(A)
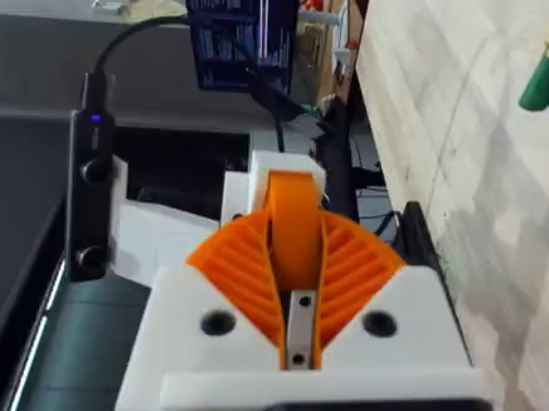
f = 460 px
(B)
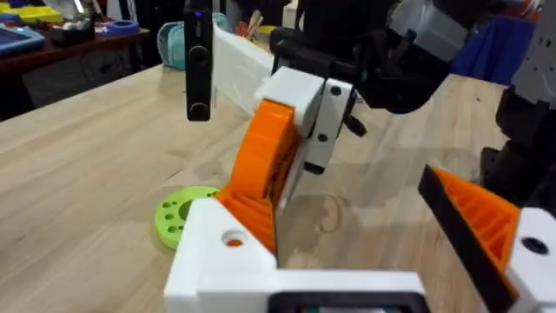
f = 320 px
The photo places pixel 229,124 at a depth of 1.8 ft.
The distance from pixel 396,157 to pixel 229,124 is 0.9 ft.
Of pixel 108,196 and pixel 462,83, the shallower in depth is pixel 108,196.
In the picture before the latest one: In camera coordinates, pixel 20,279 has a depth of 7.8 ft.
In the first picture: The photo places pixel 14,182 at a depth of 9.2 ft.
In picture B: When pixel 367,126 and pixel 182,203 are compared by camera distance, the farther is pixel 367,126.
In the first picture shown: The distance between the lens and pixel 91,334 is 9.5 ft.
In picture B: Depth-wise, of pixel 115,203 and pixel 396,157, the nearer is pixel 115,203.
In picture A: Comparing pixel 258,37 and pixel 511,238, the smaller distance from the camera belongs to pixel 511,238.
